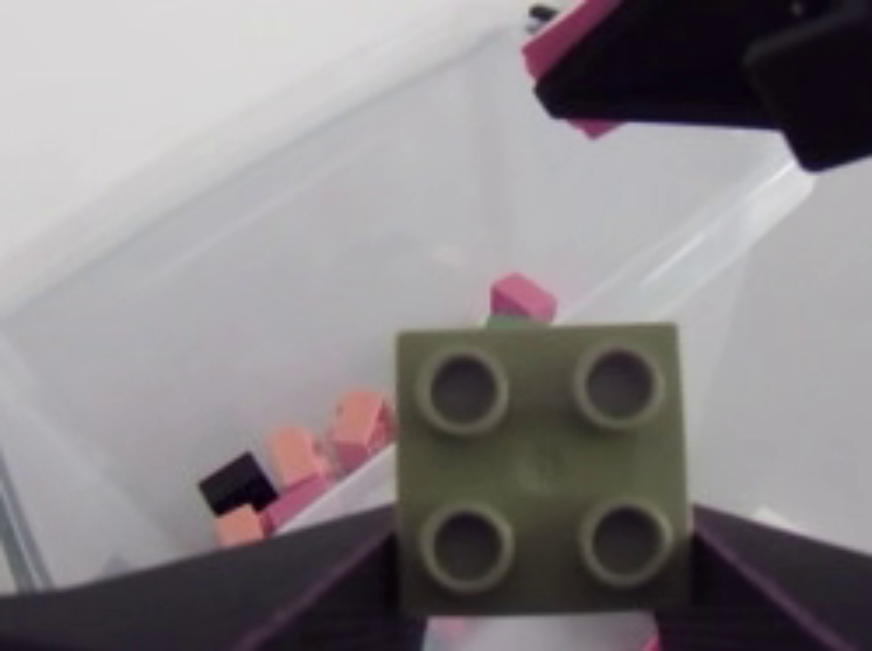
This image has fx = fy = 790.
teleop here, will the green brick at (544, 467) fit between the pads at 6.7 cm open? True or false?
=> True.
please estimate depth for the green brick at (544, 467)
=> 7.8 cm.
